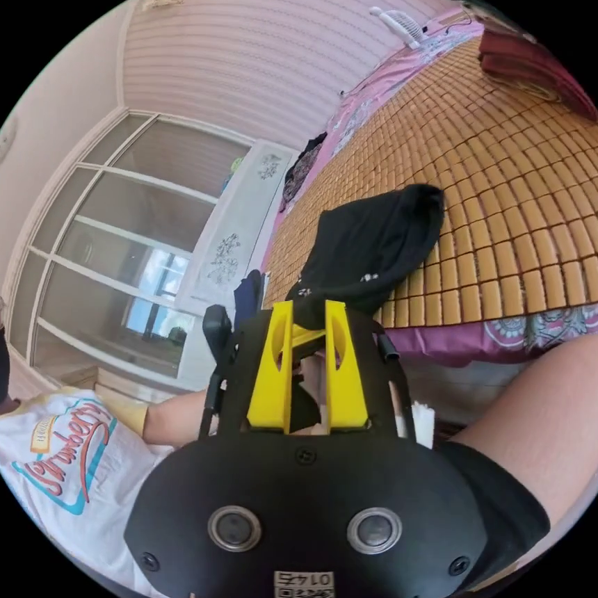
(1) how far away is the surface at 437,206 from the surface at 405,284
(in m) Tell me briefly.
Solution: 0.126 m or so.
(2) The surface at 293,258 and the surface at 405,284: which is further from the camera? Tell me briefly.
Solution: That's the surface at 293,258.
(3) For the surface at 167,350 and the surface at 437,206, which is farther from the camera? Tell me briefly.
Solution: Probably the surface at 167,350.
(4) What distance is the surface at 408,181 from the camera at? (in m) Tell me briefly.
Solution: About 0.296 m.
